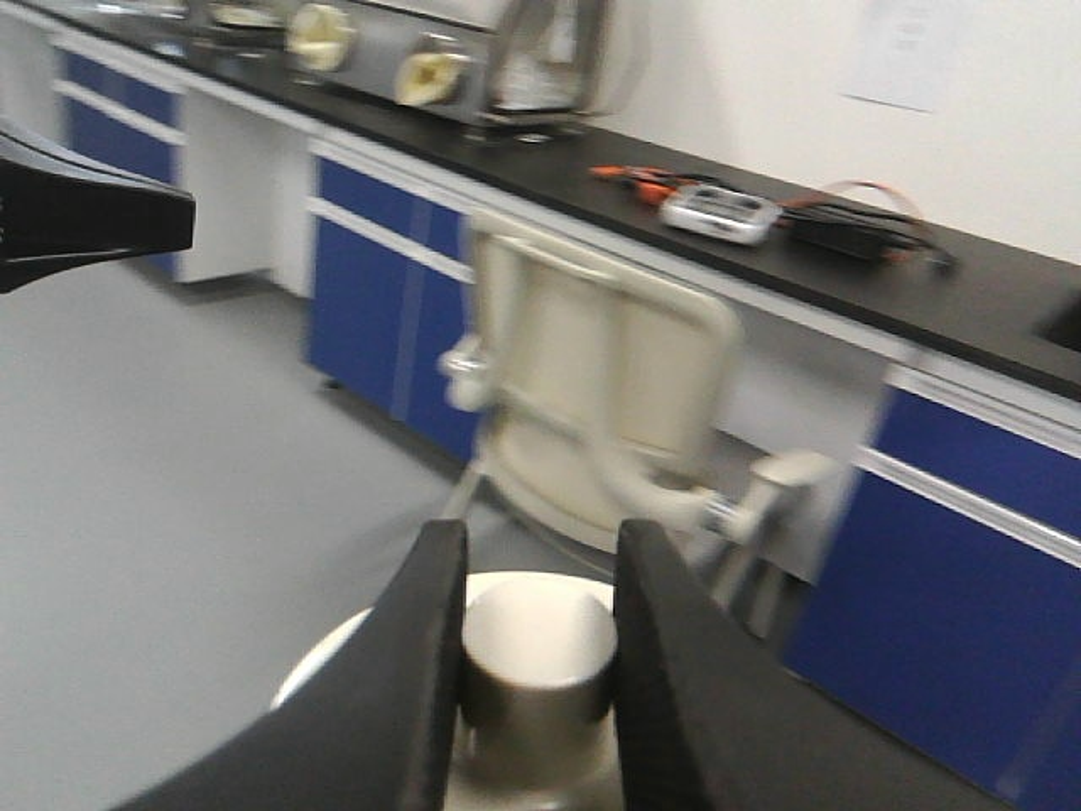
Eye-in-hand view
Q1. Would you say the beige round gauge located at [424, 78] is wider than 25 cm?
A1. No.

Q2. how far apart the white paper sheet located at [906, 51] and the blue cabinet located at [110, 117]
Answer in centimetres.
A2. 230.2

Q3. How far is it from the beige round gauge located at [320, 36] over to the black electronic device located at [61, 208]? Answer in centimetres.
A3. 193.0

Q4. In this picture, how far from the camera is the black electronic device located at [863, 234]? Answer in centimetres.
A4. 139.7

